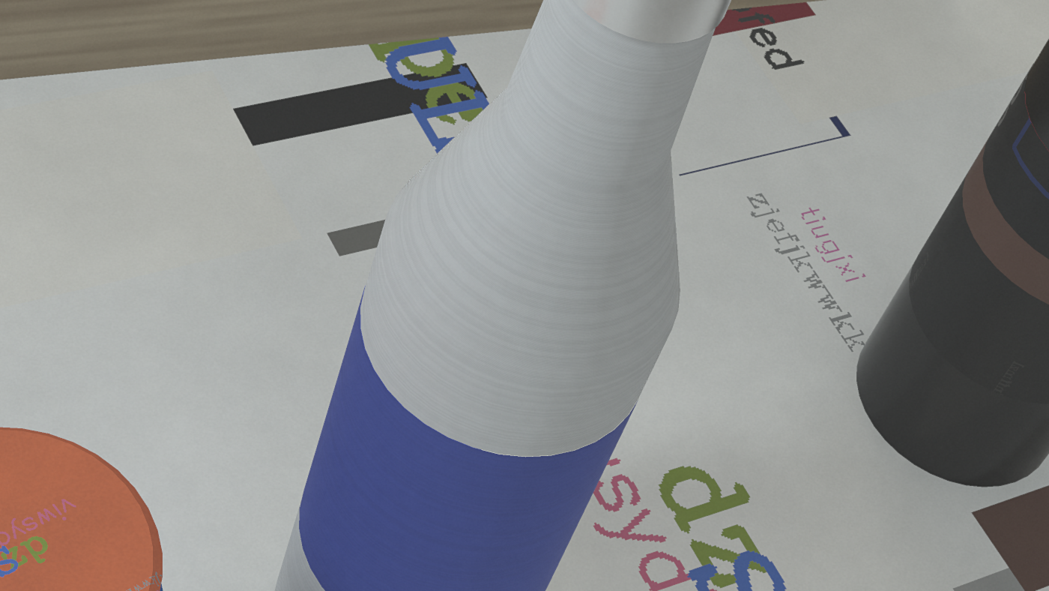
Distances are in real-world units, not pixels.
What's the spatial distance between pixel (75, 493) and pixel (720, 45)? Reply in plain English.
distance from pixel (75, 493) to pixel (720, 45) is roughly 0.336 m
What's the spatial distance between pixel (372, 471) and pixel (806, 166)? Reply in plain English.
distance from pixel (372, 471) to pixel (806, 166) is roughly 0.261 m
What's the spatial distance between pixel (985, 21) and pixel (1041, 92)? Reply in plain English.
distance from pixel (985, 21) to pixel (1041, 92) is roughly 0.217 m
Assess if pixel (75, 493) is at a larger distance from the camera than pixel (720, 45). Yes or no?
No.
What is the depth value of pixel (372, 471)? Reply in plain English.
Pixel (372, 471) sits 0.436 m from the camera.
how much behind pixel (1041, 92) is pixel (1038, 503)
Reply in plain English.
In this image, pixel (1038, 503) is behind pixel (1041, 92) by roughly 0.082 m.
